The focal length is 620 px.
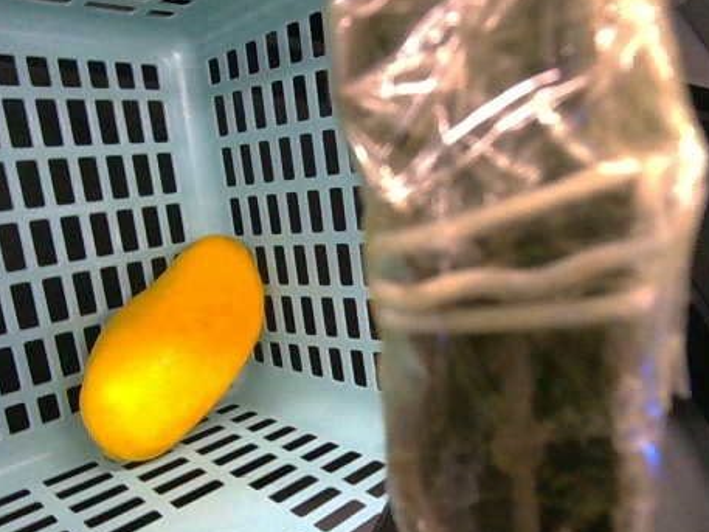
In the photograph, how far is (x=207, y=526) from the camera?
0.24m

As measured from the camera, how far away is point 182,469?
10.93 inches

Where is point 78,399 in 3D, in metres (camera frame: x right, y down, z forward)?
(-0.134, 0.065, 0.309)

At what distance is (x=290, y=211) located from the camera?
30.9 centimetres

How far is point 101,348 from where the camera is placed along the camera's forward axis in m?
0.28

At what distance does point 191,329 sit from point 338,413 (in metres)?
0.09

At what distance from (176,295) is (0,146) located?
3.78 inches

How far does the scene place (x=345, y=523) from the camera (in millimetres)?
243

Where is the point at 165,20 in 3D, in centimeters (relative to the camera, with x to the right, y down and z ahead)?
(-9.2, -11.9, 31.6)

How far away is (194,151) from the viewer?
34.1 cm

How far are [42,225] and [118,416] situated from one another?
9.5 centimetres

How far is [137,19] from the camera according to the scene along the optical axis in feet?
1.01

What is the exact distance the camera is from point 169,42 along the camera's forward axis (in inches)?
12.89

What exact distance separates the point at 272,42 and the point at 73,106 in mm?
96

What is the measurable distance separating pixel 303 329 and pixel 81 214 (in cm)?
11.9

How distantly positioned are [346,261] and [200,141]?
111 mm

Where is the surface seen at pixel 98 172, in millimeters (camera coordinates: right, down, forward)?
(-121, -44, 308)

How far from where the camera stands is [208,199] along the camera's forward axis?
1.122 ft
